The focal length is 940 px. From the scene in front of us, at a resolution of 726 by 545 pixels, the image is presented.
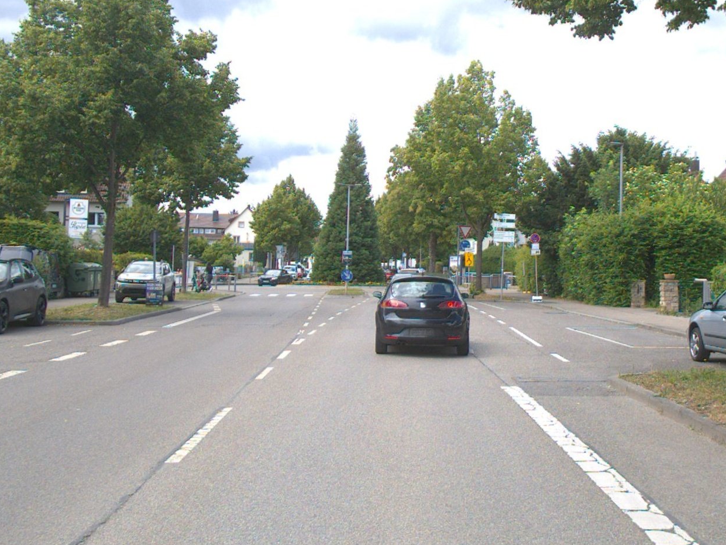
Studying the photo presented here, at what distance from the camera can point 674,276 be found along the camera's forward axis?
34737mm

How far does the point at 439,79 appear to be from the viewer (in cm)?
4869

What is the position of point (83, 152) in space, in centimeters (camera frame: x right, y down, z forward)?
(-851, -348, 2910)

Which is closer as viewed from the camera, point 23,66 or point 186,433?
point 186,433

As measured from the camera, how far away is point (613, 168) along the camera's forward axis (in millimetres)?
39931

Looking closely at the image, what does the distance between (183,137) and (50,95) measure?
16.3ft

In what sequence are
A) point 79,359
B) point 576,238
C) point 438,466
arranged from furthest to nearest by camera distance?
point 576,238 > point 79,359 > point 438,466

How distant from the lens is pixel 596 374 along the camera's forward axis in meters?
13.8

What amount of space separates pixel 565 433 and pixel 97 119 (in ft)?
72.8

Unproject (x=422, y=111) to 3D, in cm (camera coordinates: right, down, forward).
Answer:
(308, -794, 4876)

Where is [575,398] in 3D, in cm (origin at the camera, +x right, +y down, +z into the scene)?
(259, 146, 1138)

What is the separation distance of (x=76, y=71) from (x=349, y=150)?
45.7 m

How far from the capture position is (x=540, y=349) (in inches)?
724

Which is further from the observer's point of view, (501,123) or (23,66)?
(501,123)

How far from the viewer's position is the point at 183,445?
332 inches

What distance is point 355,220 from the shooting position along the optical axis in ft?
237

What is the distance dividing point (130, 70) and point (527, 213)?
23820 mm

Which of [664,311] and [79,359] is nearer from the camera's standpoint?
[79,359]

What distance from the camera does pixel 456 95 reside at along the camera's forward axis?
4707 centimetres

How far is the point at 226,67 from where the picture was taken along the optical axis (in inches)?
1225

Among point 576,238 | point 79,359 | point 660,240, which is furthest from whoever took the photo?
point 576,238

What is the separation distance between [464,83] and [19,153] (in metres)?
25.6

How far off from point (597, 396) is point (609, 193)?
28605 mm
